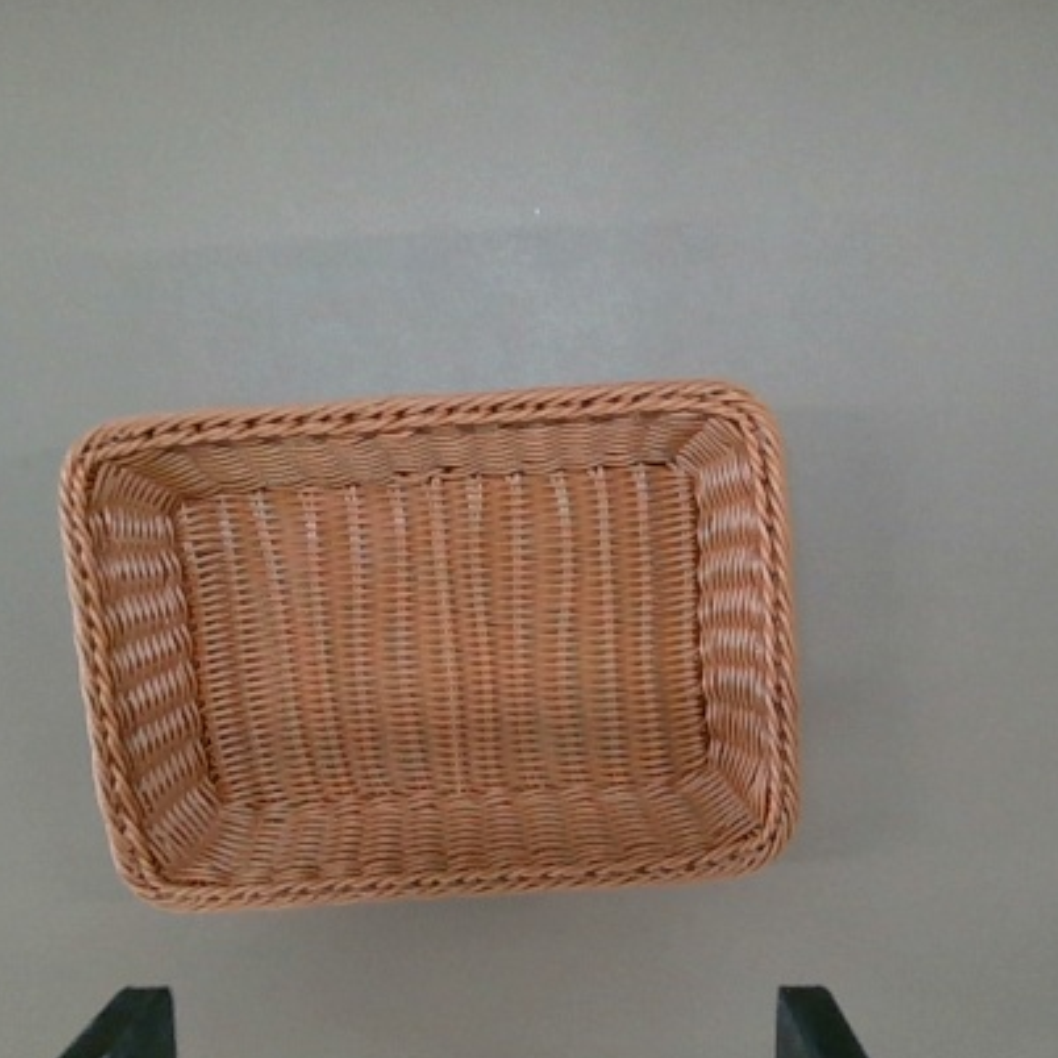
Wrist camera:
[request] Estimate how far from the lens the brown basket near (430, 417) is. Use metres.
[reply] 0.477 m
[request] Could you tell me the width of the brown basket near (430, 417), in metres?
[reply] 0.241 m
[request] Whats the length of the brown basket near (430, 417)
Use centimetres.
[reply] 34.1 cm
